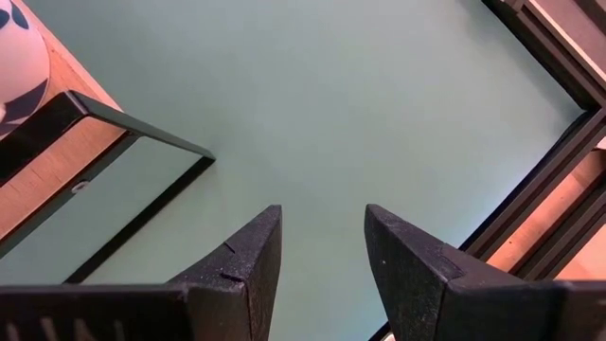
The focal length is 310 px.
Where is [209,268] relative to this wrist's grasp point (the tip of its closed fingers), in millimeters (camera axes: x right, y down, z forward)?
(-29, 1, -47)

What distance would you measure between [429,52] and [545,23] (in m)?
0.11

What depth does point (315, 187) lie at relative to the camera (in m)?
0.28

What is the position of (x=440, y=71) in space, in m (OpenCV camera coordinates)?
(0.133, -0.096, 0.293)

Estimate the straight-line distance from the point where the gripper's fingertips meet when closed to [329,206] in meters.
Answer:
0.17

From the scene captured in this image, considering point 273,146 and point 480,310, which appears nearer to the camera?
point 480,310

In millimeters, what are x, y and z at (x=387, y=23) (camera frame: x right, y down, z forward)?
(82, -141, 291)

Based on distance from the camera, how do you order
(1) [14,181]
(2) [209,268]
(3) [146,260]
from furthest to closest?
(3) [146,260]
(1) [14,181]
(2) [209,268]

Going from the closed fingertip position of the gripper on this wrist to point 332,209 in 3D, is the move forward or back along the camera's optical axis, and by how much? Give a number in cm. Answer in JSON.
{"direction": "forward", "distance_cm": 17.0}

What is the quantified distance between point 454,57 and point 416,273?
0.29 meters

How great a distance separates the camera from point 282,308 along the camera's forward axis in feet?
0.89

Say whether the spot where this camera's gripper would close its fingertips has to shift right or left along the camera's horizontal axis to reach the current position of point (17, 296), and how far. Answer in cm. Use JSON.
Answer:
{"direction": "left", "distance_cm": 4.1}

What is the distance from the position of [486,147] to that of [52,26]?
41.3cm

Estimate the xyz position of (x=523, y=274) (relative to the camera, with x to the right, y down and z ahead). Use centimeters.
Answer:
(20.7, 9.6, 28.4)

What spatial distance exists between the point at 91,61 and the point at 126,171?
10.4 cm

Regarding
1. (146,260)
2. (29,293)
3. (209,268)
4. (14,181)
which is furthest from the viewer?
(146,260)

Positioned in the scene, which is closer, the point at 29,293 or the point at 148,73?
the point at 29,293

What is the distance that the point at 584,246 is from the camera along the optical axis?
288 mm

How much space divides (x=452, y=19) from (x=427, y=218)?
0.636 ft

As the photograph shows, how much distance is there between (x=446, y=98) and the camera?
292mm

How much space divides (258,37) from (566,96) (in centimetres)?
30.5

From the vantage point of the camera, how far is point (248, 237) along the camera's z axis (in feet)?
0.25

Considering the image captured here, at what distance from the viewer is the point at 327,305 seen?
27.5 cm

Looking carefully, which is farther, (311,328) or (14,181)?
(311,328)

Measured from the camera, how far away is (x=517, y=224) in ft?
0.91

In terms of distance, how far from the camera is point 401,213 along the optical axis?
0.28 metres

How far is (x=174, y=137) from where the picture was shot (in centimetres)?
19.1
